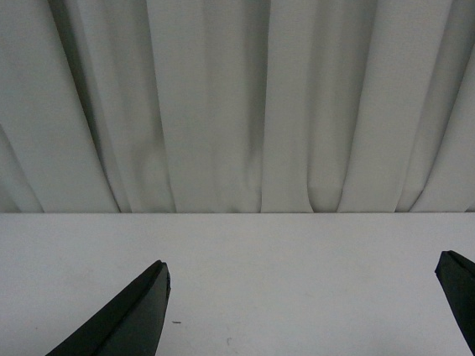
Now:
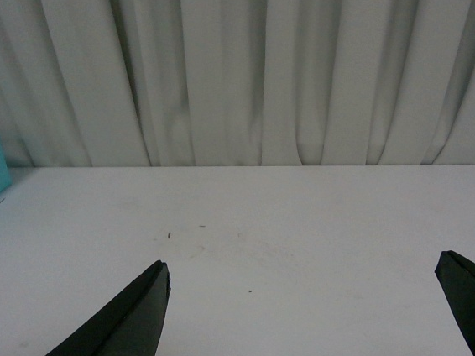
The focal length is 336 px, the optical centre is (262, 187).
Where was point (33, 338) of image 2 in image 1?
[34, 339]
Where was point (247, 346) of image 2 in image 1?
[248, 347]
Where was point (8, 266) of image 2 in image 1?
[9, 266]
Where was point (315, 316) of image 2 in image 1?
[315, 317]
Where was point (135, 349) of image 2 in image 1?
on the gripper
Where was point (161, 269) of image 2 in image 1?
on the gripper
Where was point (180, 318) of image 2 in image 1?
[181, 319]
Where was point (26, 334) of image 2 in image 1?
[27, 334]
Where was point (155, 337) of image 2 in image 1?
on the gripper
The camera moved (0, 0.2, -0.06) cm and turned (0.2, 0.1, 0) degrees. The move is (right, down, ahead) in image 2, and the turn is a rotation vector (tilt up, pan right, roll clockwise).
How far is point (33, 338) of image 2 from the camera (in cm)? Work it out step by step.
In image 1: (34, 339)
Lens distortion: small
With the camera's turn undone = (34, 339) rotated by (-0.2, -0.1, 0) degrees = (33, 341)
Parallax in y = 341 - 338 = 3 px, too small to triangulate
Depth ≈ 36.8 cm
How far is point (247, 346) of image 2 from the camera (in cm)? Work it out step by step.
In image 1: (248, 347)
Lens distortion: small
With the camera's turn undone = (248, 347) rotated by (-0.2, -0.1, 0) degrees = (247, 348)
Parallax in y = 348 - 346 = 2 px, too small to triangulate
Depth ≈ 35.8 cm
